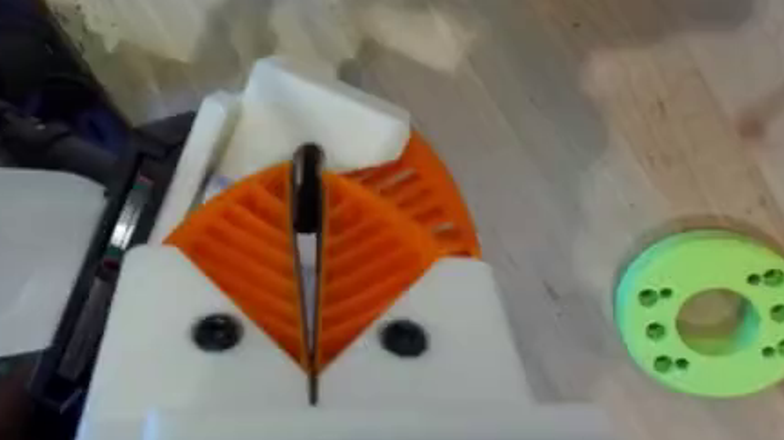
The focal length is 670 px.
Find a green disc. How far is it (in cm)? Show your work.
Location: (732, 360)
Endpoints: (715, 230), (715, 395)
Span in pixels = 395 - 230 = 165 px
Actual span: about 8.9 cm
Depth = focal length * actual span / span in pixels = 670 * 8.9 / 165 = 36.1 cm
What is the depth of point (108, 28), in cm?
40.7
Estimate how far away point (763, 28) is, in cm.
32.0
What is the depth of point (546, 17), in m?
0.343
